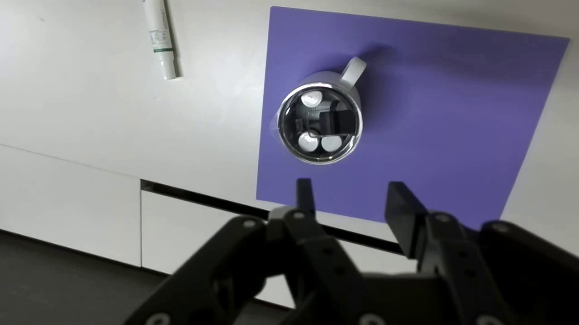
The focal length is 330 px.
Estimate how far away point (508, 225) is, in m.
0.118
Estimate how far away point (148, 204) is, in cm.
53.2
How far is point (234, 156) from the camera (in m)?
0.473
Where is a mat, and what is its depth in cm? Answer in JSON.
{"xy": [443, 135], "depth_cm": 41.2}
